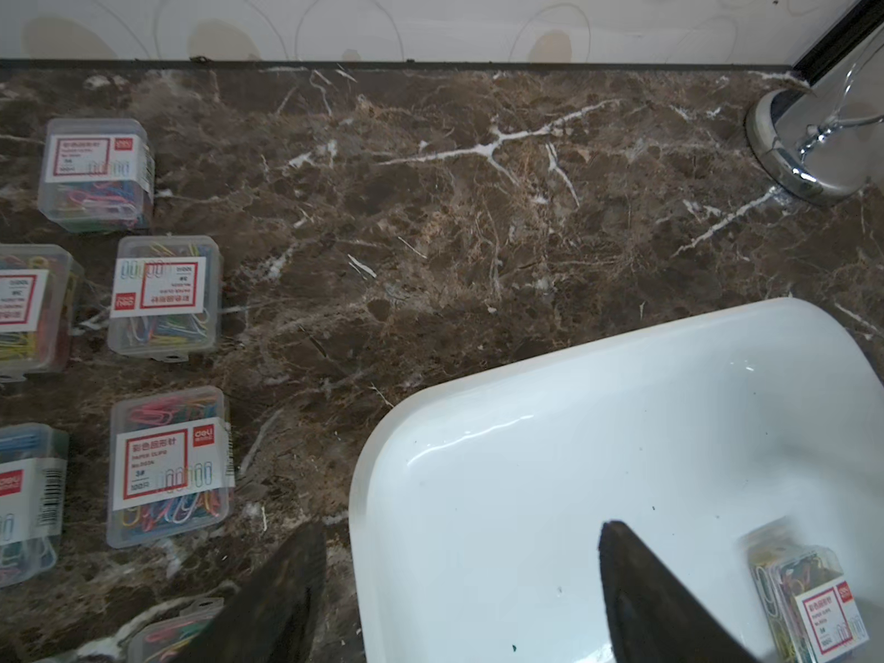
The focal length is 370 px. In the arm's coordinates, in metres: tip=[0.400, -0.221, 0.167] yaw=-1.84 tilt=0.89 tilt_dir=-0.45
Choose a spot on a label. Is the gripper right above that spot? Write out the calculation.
Label: at (21, 491)
Spot straight below the gripper: (407, 519)
Gap right in the image ≈ -0.186 m
Gap up in the image ≈ 0.013 m
Image right, in the arm's axes = (cos(yaw), sin(yaw)) = (cos(-1.84), sin(-1.84)) = (-0.266, -0.964)
Image up, in the arm's axes = (-sin(yaw), cos(yaw)) = (0.964, -0.266)
Move = gap right * image right + gap up * image up = -0.186 * (-0.266, -0.964) + 0.013 * (0.964, -0.266) = (0.062, 0.176) m
Goal = tip + move = (0.400, -0.221) + (0.062, 0.176) = (0.462, -0.045) m
Length of the move = sqrt(0.062^2 + 0.176^2) = 0.187 m
Lined up (within 0.02 m)? 0.187 >= 0.02, so no
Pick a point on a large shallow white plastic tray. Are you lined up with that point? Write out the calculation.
Large shallow white plastic tray: at (713, 424)
Spot straight below the gripper: (407, 519)
Gap right in the image ≈ 0.237 m
Gap up in the image ≈ 0.062 m
Image right, in the arm's axes = (cos(yaw), sin(yaw)) = (cos(-1.84), sin(-1.84)) = (-0.266, -0.964)
Image up, in the arm's axes = (-sin(yaw), cos(yaw)) = (0.964, -0.266)
Move = gap right * image right + gap up * image up = 0.237 * (-0.266, -0.964) + 0.062 * (0.964, -0.266) = (-0.003, -0.245) m
Goal = tip + move = (0.400, -0.221) + (-0.003, -0.245) = (0.397, -0.466) m
Length of the move = sqrt((-0.003)^2 + (-0.245)^2) = 0.245 m
Lined up (within 0.02 m)? 0.245 >= 0.02, so no
